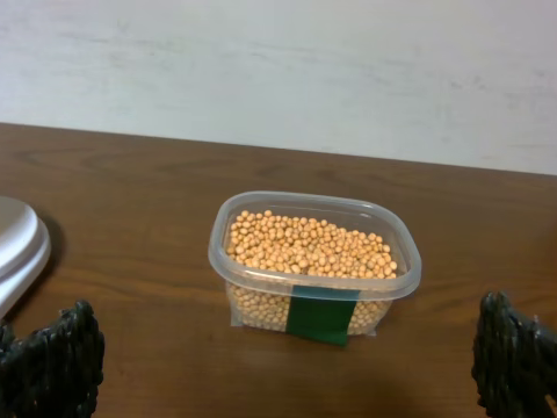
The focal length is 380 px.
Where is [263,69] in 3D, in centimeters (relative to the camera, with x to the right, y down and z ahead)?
(-2.1, -20.7, 55.6)

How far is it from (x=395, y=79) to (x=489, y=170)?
221 mm

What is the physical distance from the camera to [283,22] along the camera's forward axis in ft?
1.723

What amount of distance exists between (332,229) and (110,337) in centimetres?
19.7

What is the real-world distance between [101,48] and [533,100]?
0.661 metres

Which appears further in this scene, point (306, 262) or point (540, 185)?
point (540, 185)

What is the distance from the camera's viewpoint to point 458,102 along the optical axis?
0.586 metres

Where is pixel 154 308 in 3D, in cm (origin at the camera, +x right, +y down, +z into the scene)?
(-10.2, 8.2, 31.0)

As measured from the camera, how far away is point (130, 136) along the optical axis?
2.000 feet

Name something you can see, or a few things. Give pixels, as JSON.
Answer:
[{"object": "clear container", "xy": [312, 261]}]

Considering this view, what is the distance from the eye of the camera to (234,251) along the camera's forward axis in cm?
29.3

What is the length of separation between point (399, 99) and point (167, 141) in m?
0.372

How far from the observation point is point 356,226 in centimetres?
34.2

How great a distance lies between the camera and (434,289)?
353mm

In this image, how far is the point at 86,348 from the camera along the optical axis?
0.297 ft

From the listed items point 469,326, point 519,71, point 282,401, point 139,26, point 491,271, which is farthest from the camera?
point 519,71

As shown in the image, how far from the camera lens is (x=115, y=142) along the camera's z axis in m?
0.590

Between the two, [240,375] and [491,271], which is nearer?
[240,375]
